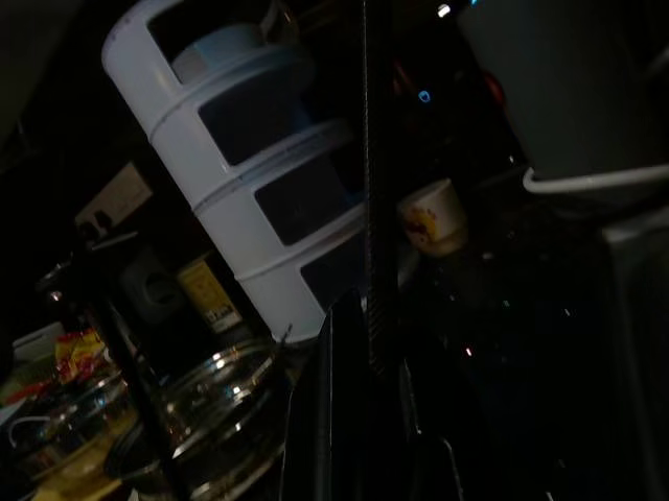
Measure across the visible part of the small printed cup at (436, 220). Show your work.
Real size ≈ 7.9 cm
Edge pixels: (406, 234), (462, 209)
Apparent size = √((462 - 406)² + (234 - 209)²) = 61 px
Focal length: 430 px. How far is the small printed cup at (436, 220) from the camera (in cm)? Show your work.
Depth = focal length · real size / apparent size = 430 · 7.9 / 61 = 55.7 cm
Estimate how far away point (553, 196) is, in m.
0.441
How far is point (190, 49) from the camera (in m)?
0.475
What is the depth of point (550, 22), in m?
0.378
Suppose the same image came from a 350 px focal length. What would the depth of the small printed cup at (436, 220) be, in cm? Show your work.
Depth = focal length · real size / apparent size = 350 · 7.9 / 61 = 45.3 cm
